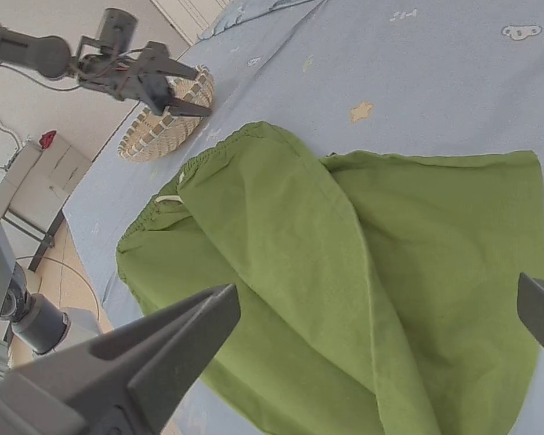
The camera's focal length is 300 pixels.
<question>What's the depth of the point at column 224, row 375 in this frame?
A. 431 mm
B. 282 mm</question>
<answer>B</answer>
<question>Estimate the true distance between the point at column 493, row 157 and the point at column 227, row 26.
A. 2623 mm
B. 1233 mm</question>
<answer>B</answer>
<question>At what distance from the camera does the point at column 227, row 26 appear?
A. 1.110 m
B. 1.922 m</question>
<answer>A</answer>
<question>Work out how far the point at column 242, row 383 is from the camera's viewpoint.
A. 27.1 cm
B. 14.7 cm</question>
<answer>A</answer>
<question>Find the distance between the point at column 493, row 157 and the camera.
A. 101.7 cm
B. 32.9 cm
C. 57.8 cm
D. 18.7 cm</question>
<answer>D</answer>
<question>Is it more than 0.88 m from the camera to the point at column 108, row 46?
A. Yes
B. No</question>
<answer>B</answer>
